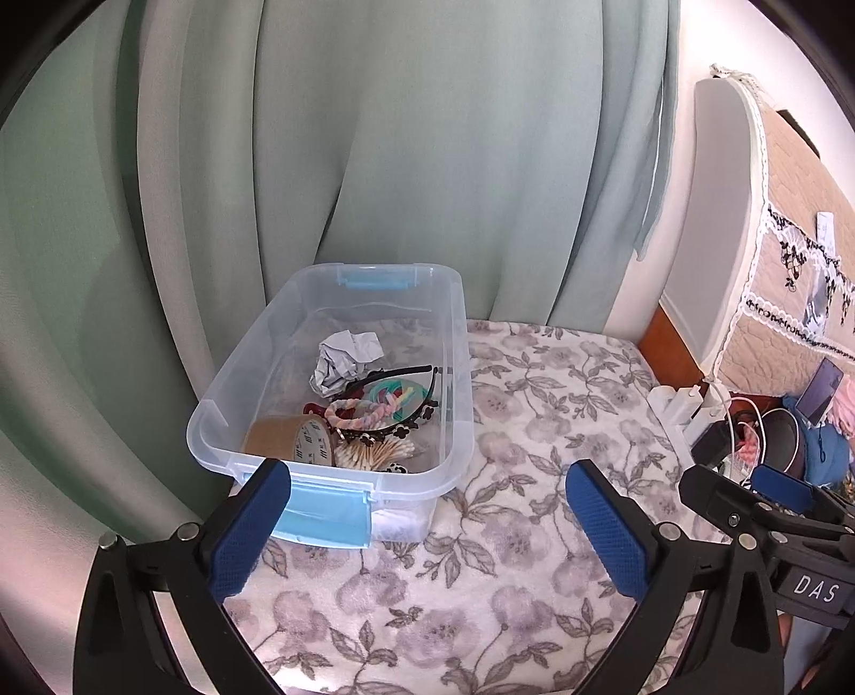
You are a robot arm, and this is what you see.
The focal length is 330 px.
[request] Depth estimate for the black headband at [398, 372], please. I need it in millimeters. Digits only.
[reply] 425
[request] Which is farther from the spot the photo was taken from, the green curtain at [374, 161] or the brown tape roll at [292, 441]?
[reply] green curtain
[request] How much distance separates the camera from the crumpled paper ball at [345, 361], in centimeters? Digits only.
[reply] 39.4
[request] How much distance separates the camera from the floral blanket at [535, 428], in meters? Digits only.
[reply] 0.409
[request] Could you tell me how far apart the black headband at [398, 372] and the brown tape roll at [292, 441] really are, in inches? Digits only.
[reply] 7.7
